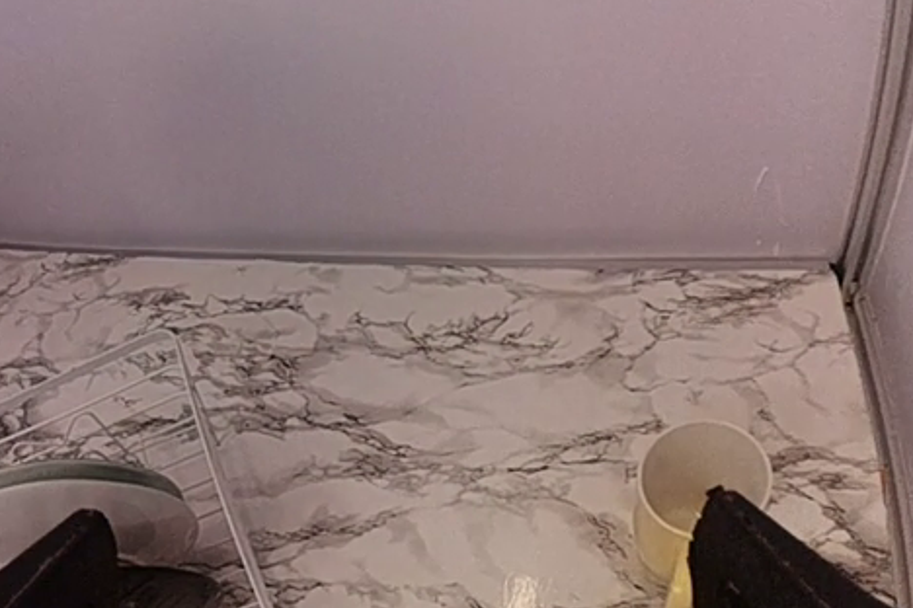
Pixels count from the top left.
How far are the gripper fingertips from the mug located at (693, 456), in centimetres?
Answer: About 35.0 cm.
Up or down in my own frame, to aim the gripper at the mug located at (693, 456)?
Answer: Down.
